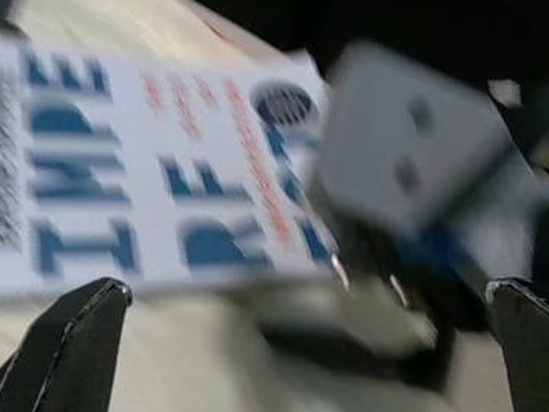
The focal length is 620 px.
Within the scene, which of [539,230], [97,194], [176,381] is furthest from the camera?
[97,194]

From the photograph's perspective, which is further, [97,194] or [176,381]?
[97,194]

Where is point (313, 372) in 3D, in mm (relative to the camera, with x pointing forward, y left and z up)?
(276, -18, -76)

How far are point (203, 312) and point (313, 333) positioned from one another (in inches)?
2.08

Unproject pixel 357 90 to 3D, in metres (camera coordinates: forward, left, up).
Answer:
(0.166, -0.022, 0.030)

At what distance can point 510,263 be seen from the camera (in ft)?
0.663

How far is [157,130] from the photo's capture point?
0.300 meters

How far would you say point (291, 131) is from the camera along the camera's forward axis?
1.088 feet

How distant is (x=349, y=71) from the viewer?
0.165m

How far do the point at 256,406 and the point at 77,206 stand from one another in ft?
0.370

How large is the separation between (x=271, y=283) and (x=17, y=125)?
134mm

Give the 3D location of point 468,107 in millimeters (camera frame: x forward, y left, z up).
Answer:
(159, -50, 25)

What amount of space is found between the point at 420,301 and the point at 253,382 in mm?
78

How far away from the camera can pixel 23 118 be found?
0.906 feet

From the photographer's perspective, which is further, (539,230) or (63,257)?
(63,257)

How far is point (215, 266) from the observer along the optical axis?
272mm

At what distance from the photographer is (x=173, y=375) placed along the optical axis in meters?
0.235

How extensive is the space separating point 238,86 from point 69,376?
10.61 inches

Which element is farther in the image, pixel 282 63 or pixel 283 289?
pixel 282 63

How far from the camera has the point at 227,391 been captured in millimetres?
243

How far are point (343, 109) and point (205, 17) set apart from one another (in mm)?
315

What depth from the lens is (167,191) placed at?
0.930 ft

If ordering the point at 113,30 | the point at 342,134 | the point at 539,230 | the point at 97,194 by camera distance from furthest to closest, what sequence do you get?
1. the point at 113,30
2. the point at 97,194
3. the point at 539,230
4. the point at 342,134
